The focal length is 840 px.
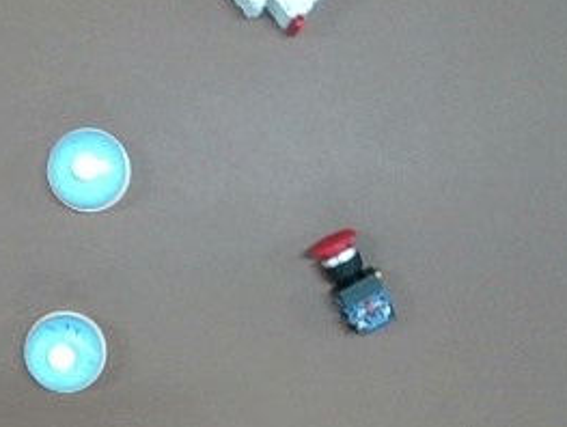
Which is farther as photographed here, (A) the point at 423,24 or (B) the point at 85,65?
(A) the point at 423,24

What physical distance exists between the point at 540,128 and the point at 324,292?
0.708 feet

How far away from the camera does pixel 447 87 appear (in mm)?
696

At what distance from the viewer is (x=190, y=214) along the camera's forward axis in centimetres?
66.0

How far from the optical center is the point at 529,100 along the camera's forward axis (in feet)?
2.319

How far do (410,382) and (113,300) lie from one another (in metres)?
0.249

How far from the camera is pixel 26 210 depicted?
640 millimetres

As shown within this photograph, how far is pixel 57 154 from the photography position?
0.620 metres

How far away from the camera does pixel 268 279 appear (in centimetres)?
66.9

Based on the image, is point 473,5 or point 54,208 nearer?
point 54,208

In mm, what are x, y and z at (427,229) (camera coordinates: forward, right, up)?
(690, 113, -15)

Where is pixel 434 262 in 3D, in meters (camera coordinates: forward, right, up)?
(0.691, 0.119, -0.040)

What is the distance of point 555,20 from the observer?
71.2cm

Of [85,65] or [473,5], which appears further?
[473,5]

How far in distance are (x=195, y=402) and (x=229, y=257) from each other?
11.9cm

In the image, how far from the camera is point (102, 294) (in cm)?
64.7

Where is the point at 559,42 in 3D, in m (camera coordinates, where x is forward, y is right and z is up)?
(0.712, 0.215, 0.133)

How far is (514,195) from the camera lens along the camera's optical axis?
70.3cm

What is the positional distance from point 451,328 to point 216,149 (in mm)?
238

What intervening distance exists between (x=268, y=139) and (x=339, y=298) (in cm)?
13.7

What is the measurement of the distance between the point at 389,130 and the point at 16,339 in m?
0.339
